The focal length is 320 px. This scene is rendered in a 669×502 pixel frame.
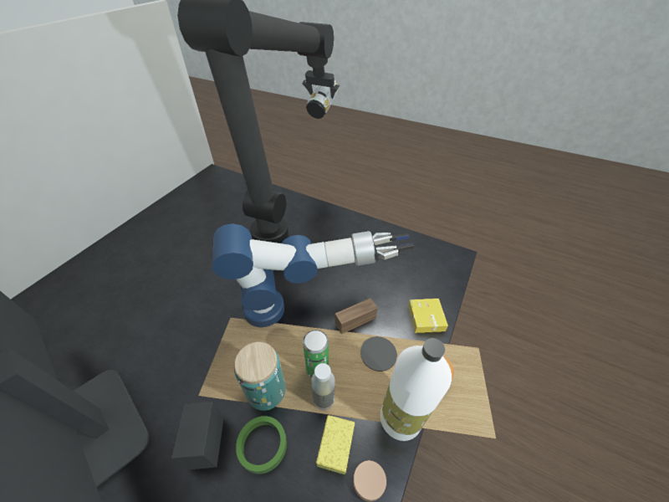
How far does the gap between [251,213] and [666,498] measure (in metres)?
1.958

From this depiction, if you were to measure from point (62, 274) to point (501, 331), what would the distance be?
6.488 ft

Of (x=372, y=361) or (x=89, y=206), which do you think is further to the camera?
(x=89, y=206)

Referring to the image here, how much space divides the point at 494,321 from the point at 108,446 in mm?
1834

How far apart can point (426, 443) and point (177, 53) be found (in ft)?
5.919

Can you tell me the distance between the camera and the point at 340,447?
0.621 m

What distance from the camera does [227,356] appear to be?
0.781 meters

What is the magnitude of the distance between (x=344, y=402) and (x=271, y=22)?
875mm

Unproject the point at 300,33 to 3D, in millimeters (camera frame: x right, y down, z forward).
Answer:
(-92, -590, 878)

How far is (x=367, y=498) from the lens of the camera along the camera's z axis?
575 mm

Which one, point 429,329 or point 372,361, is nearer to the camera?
point 372,361

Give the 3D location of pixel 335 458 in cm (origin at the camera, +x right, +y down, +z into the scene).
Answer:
(0.2, 38.8, 60.8)

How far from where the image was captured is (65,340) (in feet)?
2.654

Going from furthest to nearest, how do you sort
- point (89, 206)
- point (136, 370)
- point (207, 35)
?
point (89, 206) → point (136, 370) → point (207, 35)

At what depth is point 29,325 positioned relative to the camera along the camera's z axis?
2.320 ft

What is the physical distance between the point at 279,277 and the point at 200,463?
1.586 feet

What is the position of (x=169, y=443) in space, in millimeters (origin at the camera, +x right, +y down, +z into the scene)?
(-333, 387, 654)

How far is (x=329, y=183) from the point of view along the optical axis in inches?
110.37

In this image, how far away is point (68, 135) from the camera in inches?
34.75

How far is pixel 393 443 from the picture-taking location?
0.657 meters

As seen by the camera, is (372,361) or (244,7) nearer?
(244,7)

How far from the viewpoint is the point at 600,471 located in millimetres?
1363

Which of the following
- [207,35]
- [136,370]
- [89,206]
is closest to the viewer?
[207,35]
